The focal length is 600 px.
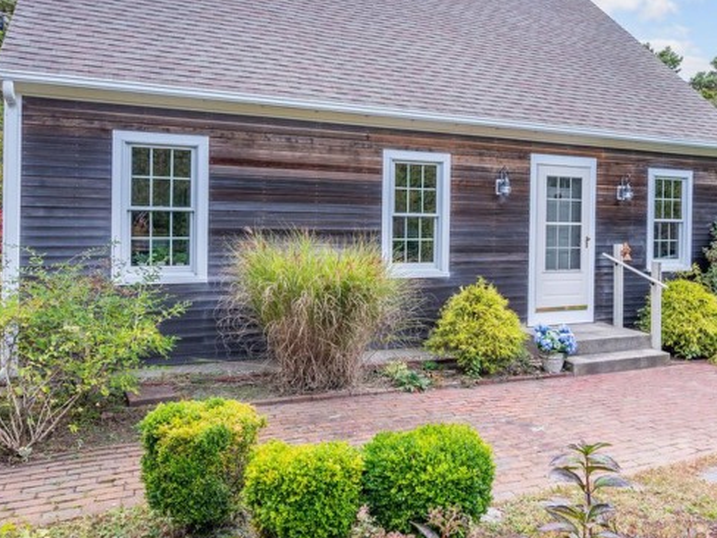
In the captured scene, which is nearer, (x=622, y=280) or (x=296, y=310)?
(x=296, y=310)

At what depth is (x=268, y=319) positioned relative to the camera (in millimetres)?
6131

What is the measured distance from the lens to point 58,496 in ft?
13.3

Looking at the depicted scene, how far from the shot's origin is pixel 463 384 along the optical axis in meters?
6.81

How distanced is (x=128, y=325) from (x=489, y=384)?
3926mm

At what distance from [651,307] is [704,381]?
59.3 inches

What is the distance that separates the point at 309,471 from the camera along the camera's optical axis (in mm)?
2853

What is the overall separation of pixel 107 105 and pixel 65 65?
55cm

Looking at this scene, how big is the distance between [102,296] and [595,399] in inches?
194

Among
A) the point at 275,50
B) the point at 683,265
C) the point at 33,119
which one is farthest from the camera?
the point at 683,265

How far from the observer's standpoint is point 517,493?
3912 millimetres

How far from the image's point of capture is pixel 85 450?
4.87 metres

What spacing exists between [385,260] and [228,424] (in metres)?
4.09

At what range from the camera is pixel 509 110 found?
8.20 metres

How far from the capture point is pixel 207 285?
714 cm

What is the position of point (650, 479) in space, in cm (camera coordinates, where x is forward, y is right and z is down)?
(410, 203, 145)

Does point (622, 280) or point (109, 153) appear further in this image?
point (622, 280)

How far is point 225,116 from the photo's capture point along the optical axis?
7.01 m

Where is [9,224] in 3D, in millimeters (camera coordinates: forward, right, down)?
(6460, -3577, -488)

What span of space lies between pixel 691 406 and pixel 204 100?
6224 mm

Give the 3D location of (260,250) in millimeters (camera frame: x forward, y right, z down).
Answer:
(6320, -1001, -209)

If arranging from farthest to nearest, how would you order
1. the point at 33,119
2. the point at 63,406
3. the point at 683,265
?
the point at 683,265 → the point at 33,119 → the point at 63,406
